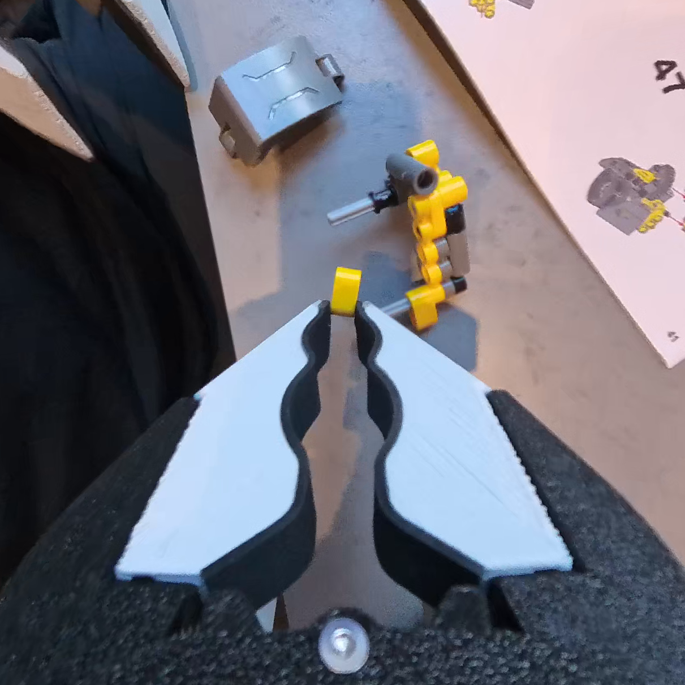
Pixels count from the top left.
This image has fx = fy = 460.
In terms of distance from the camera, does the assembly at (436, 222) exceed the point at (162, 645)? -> yes
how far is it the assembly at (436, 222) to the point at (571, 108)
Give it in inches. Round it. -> Close to 2 inches.
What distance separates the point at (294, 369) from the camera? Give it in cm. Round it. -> Somewhere near 10 centimeters.
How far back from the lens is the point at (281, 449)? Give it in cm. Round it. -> It's roughly 8 centimeters from the lens.
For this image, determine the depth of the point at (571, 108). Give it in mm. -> Depth: 149 millimeters.
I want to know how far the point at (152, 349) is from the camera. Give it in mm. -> Approximately 244 millimeters.
